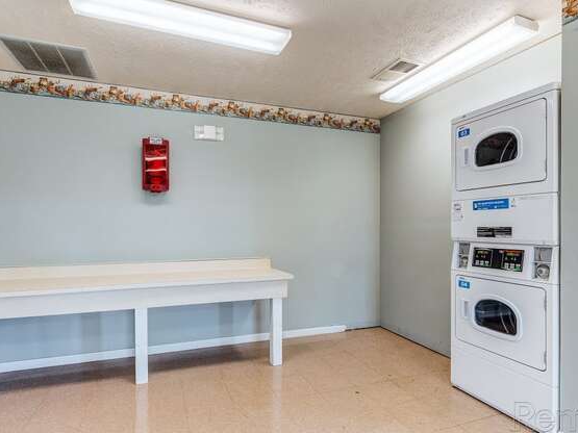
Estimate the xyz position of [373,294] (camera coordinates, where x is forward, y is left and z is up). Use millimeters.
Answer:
(4424, -1085, -1008)

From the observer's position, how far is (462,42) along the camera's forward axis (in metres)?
2.63

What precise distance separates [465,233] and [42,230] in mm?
3709

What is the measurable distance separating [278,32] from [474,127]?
1.64 m

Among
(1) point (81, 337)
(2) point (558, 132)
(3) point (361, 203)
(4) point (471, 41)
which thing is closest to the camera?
(2) point (558, 132)

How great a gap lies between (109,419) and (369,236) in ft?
10.9

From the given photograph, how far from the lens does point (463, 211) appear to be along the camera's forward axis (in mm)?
2741

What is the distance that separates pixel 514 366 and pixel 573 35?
2.08 meters

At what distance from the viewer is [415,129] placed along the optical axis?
388 cm

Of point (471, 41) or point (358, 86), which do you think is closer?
point (471, 41)

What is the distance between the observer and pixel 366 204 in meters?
4.39

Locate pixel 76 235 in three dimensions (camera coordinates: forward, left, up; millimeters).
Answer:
(3120, 2052, -185)

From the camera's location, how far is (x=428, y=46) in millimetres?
2680

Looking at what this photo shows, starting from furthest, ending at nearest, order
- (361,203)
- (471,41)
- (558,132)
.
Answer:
(361,203), (471,41), (558,132)

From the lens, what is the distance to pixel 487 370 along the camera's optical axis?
2527mm

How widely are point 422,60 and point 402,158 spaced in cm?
133

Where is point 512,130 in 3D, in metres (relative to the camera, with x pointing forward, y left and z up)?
(2.37, -1.51, 0.58)

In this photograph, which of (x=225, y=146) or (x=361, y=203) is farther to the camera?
(x=361, y=203)

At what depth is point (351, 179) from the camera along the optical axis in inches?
169

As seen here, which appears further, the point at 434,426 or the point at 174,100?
the point at 174,100

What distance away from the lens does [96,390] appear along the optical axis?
8.68 feet

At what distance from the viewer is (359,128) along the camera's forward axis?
435cm

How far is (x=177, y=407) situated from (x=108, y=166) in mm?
2288
